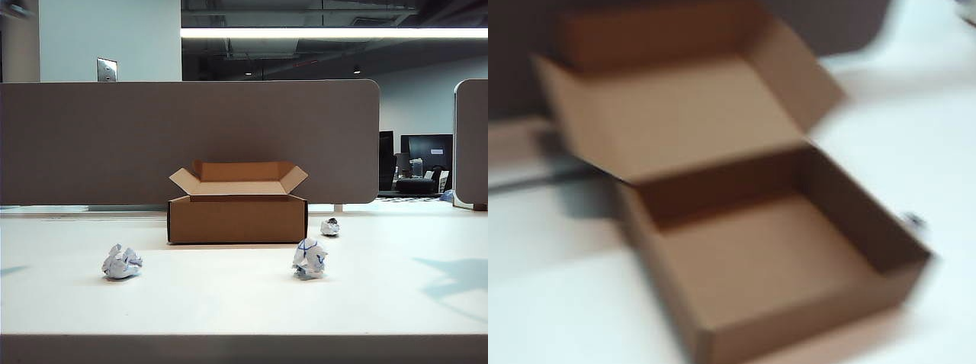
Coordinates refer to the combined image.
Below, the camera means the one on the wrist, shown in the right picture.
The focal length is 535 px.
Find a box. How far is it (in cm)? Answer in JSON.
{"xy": [772, 263], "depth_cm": 50.3}
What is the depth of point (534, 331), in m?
0.438
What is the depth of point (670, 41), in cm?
61.8
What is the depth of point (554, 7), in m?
0.582
